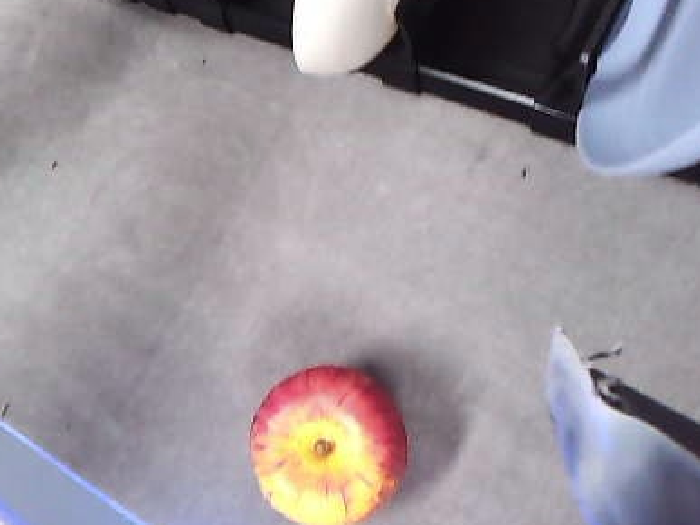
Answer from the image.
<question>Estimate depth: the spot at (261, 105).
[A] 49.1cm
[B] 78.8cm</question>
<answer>A</answer>
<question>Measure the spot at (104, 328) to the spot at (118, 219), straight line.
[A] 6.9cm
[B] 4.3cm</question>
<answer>A</answer>
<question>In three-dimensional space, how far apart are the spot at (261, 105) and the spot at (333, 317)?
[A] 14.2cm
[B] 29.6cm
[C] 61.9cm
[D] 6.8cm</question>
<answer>A</answer>
